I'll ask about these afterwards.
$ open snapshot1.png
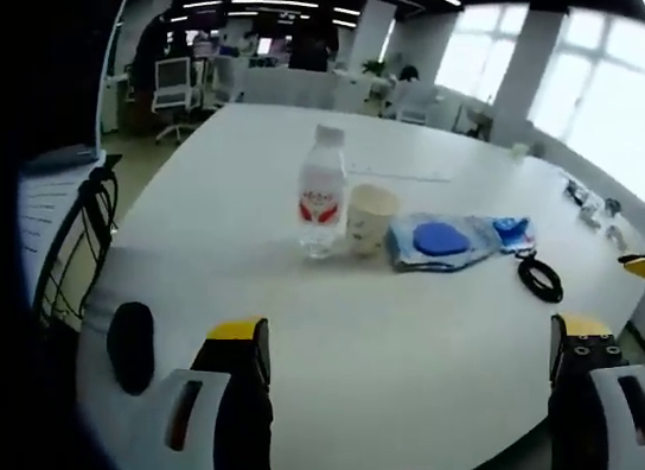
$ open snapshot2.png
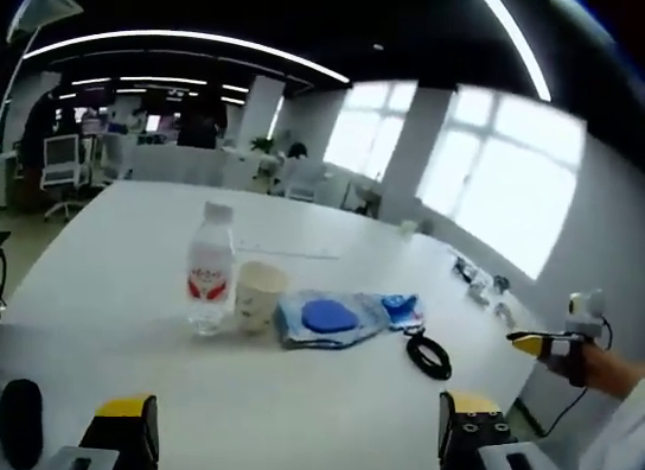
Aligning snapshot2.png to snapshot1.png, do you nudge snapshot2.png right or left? Right.
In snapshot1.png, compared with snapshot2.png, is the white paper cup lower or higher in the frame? Higher.
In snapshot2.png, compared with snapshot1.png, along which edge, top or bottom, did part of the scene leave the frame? Bottom.
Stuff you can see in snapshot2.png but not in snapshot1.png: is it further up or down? Up.
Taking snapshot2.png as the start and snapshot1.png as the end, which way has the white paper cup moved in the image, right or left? Right.
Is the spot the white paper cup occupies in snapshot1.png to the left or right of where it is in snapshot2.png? Right.
